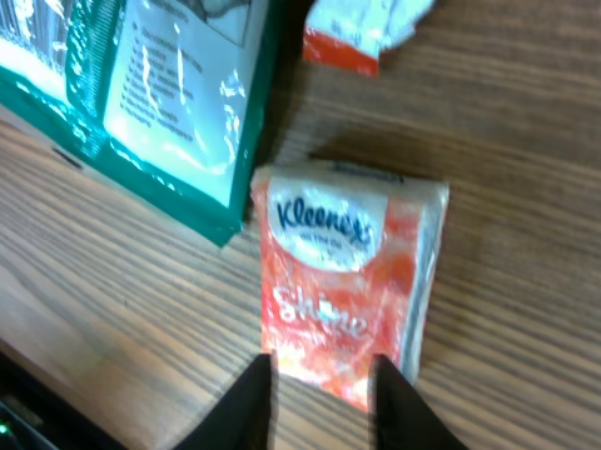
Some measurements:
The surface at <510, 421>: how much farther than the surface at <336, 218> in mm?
22
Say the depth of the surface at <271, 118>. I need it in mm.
140
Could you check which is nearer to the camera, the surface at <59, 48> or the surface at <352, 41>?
surface at <352, 41>
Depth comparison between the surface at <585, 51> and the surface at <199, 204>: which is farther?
surface at <199, 204>
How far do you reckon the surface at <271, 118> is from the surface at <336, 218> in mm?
50
